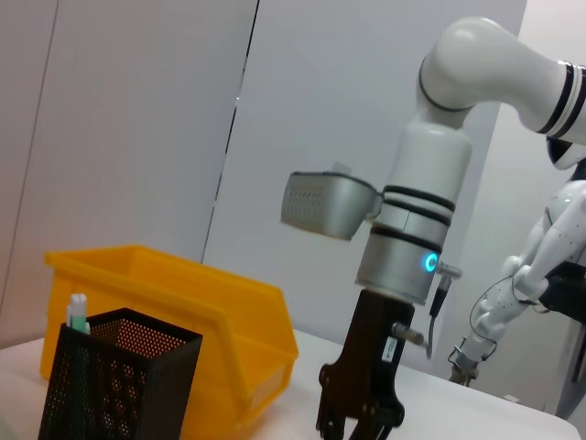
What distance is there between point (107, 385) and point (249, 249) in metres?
0.568

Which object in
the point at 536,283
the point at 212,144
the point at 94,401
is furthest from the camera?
the point at 536,283

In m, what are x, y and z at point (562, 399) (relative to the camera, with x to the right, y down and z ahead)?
(0.979, 0.629, 1.998)

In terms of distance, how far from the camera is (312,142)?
885 mm

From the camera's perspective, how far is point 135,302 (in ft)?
1.572

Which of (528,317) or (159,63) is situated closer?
(159,63)

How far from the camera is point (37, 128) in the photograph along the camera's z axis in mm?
552

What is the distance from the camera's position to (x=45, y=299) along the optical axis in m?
0.623

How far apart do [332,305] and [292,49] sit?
41.1 centimetres

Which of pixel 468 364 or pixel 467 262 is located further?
pixel 467 262

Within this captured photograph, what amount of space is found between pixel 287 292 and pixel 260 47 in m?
0.400

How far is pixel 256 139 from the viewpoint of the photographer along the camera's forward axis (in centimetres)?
91.0

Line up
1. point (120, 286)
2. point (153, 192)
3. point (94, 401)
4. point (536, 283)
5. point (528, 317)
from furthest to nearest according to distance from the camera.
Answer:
point (528, 317) → point (536, 283) → point (153, 192) → point (120, 286) → point (94, 401)

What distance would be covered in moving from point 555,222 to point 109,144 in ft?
5.398

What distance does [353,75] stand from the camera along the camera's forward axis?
2.834ft

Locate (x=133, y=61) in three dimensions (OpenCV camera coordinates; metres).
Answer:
(-0.180, -0.189, 0.661)

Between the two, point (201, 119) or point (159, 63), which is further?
point (201, 119)

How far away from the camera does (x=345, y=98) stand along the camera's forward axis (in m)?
0.868

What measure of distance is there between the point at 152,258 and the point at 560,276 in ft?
5.573

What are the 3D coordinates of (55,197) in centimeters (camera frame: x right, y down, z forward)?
(-24.6, -2.6, 59.7)

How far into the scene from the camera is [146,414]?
0.358 metres

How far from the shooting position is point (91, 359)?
360 millimetres

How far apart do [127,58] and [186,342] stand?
1.250 feet
